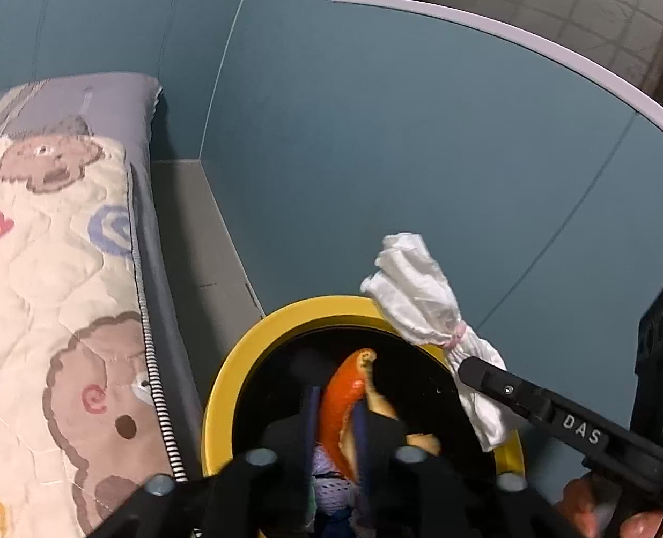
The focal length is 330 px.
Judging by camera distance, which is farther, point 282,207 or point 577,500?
point 282,207

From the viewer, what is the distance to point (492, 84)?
1.100ft

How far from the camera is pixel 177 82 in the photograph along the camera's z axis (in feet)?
3.927

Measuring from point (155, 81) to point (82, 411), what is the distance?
1401 millimetres

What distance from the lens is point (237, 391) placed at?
0.199 meters

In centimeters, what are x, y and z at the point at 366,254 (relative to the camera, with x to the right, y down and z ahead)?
(5.9, -2.5, 56.8)

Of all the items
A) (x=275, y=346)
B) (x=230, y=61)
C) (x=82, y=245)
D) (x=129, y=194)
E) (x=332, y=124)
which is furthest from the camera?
(x=230, y=61)

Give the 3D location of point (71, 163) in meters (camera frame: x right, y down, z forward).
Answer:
(-0.372, -0.169, 0.349)

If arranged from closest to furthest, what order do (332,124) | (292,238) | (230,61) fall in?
(332,124) → (292,238) → (230,61)

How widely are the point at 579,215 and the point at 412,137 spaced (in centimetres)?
26.9

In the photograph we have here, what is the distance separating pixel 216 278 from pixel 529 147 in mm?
925

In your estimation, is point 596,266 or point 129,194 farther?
point 129,194

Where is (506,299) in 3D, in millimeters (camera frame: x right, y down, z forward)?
(209, 32, 356)

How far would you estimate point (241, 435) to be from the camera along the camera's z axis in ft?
0.630

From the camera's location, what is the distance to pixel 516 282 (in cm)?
34.4

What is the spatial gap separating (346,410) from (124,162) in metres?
0.513

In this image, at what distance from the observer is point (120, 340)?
222 mm

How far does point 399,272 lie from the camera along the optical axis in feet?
0.601

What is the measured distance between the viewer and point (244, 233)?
103.9cm

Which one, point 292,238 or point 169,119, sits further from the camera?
point 169,119

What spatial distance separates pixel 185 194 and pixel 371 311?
4.077 ft

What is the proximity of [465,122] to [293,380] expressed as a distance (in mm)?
375

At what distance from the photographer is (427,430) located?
31.4cm
